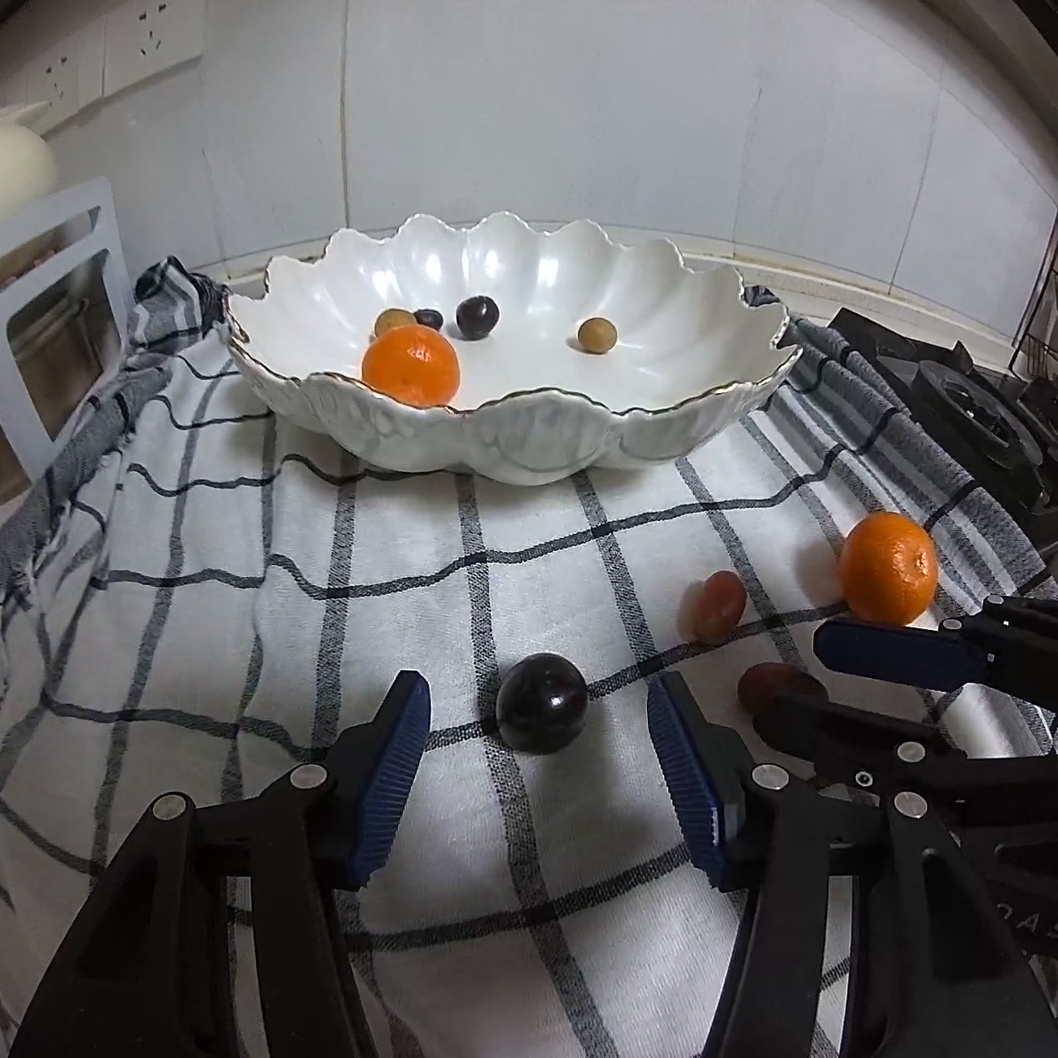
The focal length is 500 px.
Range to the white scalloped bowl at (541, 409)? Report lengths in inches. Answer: around 5.2 inches
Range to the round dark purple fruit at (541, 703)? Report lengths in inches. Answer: around 5.0 inches
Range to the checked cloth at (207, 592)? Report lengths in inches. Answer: around 6.4 inches
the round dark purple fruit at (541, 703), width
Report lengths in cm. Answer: around 2.4 centimeters
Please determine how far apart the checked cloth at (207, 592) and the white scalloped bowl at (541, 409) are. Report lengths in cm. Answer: around 14.3 centimeters
